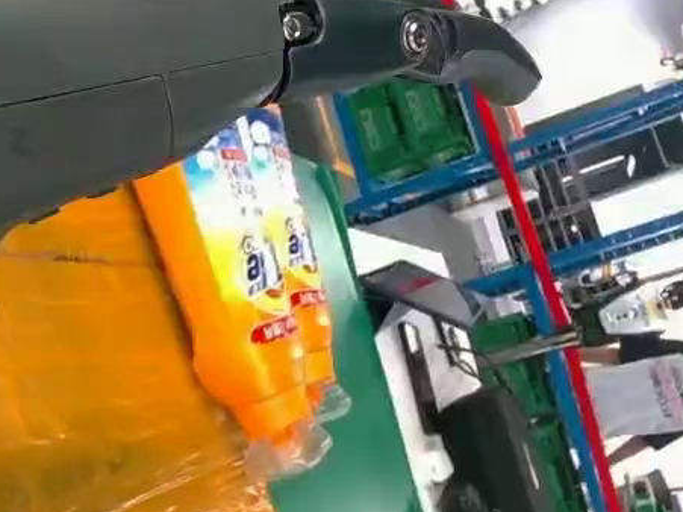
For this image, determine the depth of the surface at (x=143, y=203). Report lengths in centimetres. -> Somewhere near 43.4 cm.
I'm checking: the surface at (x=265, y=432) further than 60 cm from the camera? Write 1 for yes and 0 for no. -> 0
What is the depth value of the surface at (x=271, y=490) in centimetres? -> That's 50.6 cm.
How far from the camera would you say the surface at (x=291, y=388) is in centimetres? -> Roughly 44.4 cm.
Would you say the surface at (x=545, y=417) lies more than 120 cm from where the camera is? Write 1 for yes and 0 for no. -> 1
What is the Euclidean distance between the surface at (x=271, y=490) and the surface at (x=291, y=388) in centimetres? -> Around 11.3 cm.
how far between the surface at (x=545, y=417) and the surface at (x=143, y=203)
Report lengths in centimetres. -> ~205.3 cm
